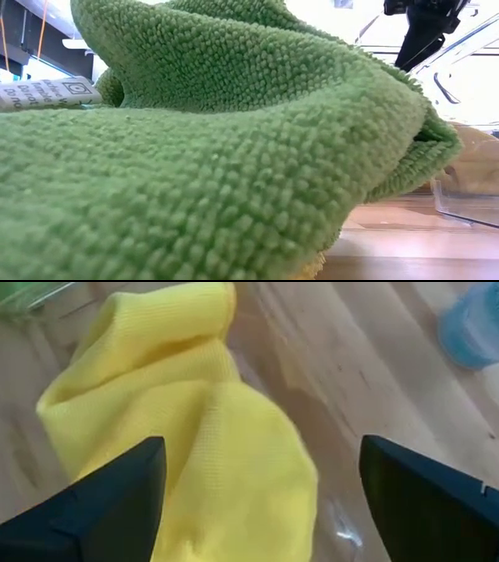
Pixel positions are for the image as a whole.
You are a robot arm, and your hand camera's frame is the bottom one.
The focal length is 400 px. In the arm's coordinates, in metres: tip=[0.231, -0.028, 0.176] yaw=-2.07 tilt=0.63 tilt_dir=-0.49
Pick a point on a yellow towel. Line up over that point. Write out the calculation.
Yellow towel: pixel (200, 445)
Going straight down, the gripper lands at: (249, 474)
Offset right in the image ≈ -0.026 m
Offset up in the image ≈ 0.014 m
Image right, in the arm's axes = (cos(yaw), sin(yaw)) = (cos(-2.07), sin(-2.07)) = (-0.479, -0.878)
Image up, in the arm's axes = (-sin(yaw), cos(yaw)) = (0.878, -0.479)
Move = offset right × image right + offset up × image up = -0.026 × (-0.479, -0.878) + 0.014 × (0.878, -0.479) = (0.025, 0.016) m
Target = tip + move = (0.231, -0.028) + (0.025, 0.016) = (0.256, -0.012) m
Distance to move = √(0.025² + 0.016²) = 0.030 m
Already lined up (within 0.02 m)? 0.030 ≥ 0.02, so no
